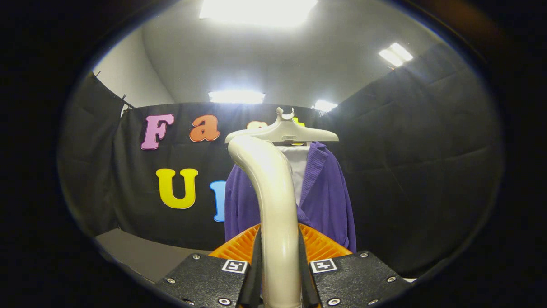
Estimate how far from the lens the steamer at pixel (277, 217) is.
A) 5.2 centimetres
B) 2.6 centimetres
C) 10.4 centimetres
C) 10.4 centimetres
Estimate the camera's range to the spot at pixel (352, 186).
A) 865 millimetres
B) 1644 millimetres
A) 865 millimetres
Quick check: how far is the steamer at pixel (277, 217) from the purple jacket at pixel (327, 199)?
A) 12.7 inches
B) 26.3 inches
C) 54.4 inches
A) 12.7 inches
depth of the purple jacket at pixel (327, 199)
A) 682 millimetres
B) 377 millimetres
B) 377 millimetres
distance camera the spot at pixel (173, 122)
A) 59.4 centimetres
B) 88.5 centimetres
B) 88.5 centimetres
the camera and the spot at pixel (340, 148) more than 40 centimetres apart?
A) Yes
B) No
A) Yes
